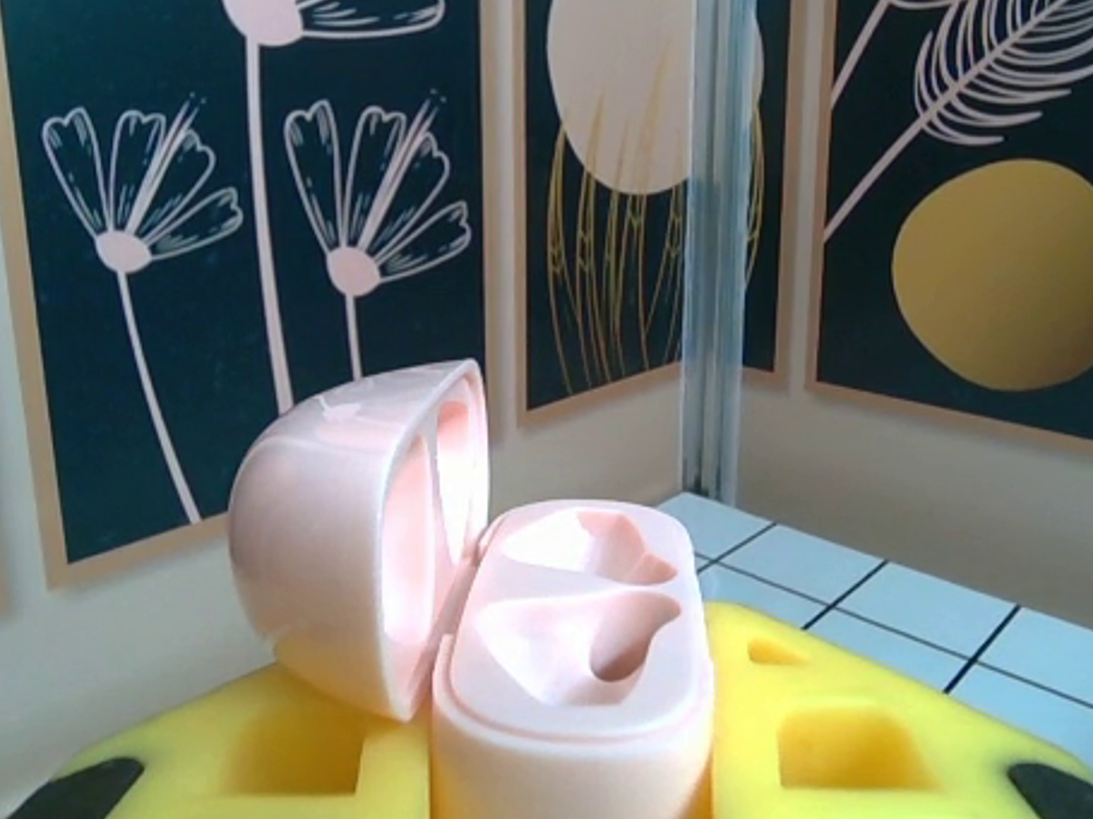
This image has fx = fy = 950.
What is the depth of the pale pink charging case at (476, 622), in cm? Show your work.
Physical span: about 3.4 cm
Edge pixels: (253, 622), (702, 622)
Span in the image = 702 - 253 = 449 px
Depth = focal length * physical span / span in the image = 950 * 3.4 / 449 = 7.2 cm
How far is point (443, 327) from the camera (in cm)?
67.9
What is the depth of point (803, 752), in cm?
7.0
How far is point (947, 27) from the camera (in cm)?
72.9
